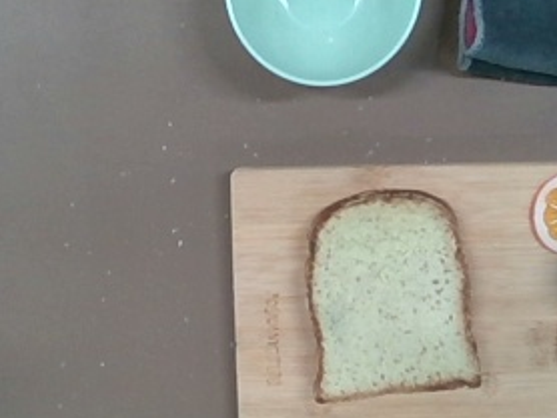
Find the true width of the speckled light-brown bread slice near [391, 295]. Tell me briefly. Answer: Probably around 10.8 cm.
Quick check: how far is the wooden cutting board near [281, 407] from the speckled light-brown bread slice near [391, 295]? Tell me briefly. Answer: Roughly 11.4 cm in a straight line.
